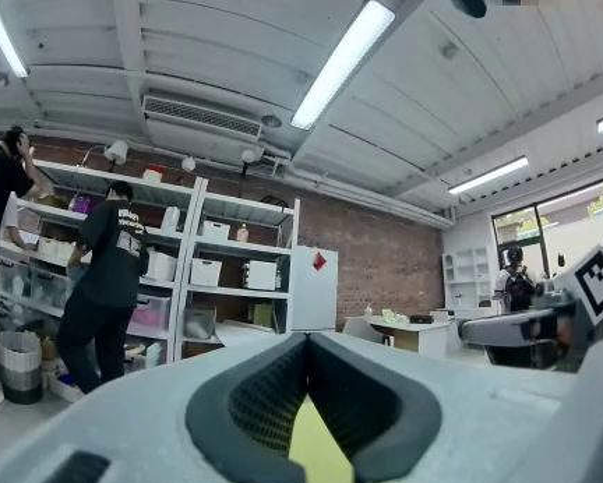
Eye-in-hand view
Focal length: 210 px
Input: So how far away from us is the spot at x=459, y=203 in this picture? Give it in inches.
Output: approx. 149.7 in
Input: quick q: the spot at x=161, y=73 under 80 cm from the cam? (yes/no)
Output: no
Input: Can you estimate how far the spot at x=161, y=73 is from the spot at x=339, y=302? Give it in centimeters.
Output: approx. 346.3 cm
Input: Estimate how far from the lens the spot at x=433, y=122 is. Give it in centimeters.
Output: approx. 193.4 cm
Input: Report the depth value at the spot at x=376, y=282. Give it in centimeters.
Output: approx. 327.0 cm
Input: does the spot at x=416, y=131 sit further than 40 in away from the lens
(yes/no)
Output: yes
